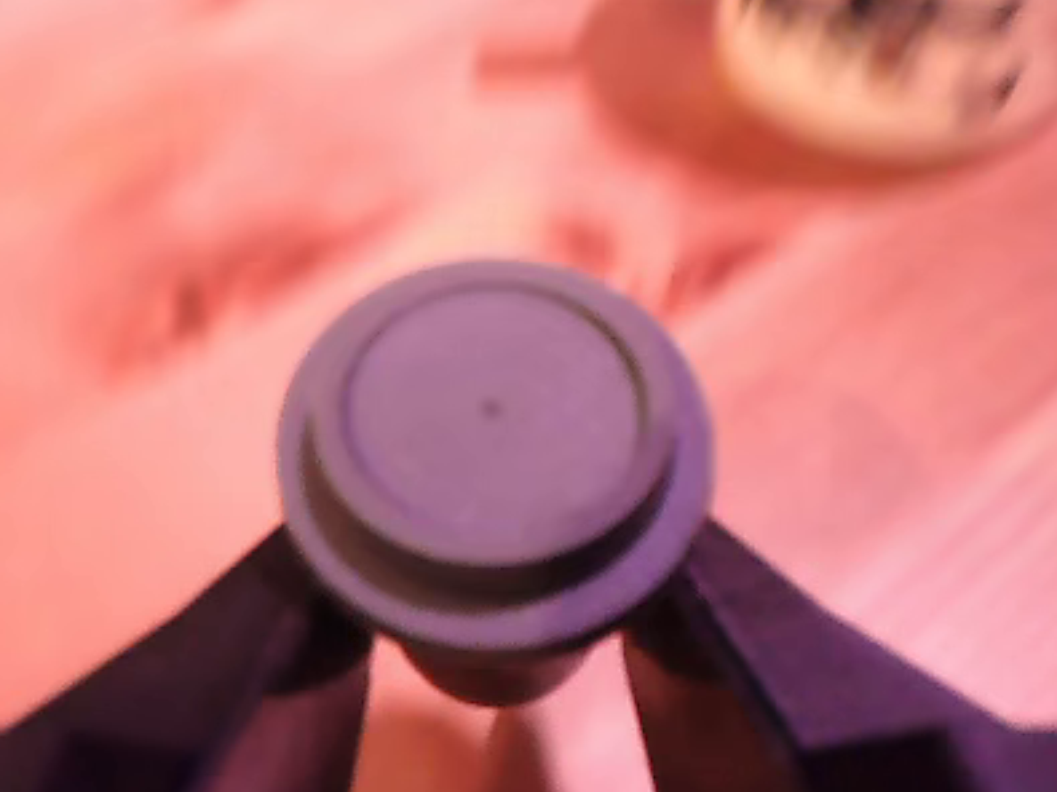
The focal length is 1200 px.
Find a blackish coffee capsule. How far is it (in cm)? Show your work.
Location: (496, 440)
Endpoints: (347, 603), (641, 310)
Span in the image = √((641 − 347)² + (603 − 310)²) = 415 px
Actual span ≈ 3.3 cm
Depth = focal length × actual span ÷ span in the image = 1200 × 3.3 ÷ 415 = 9.5 cm
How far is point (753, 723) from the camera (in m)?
0.079
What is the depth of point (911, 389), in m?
0.188
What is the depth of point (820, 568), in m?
0.168
